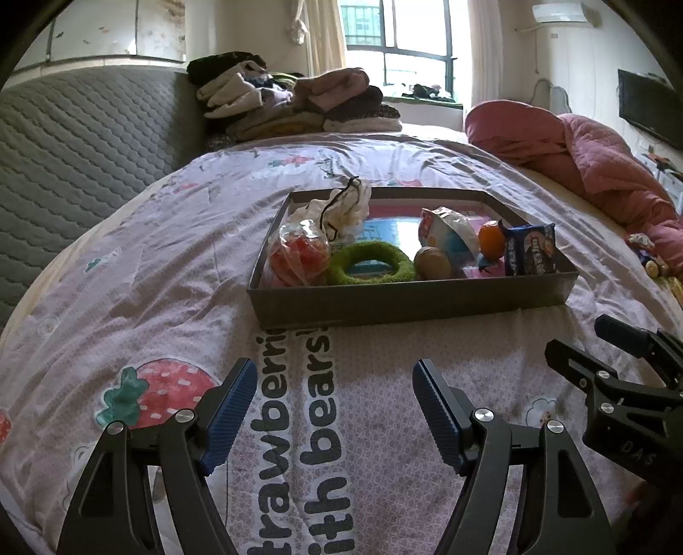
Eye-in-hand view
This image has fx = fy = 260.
Find the depth of the white-and-blue wrapped ball at (448, 235). Use cm. Number only.
20.6

Find the depth of the bedspread at (170, 264). Use cm. Number only.
26.2

Find the depth of the dark blue cookie pack at (531, 249). Use cm. Number only.
18.2

Find the depth of the orange ball at (491, 239). Use cm. Number only.
23.0

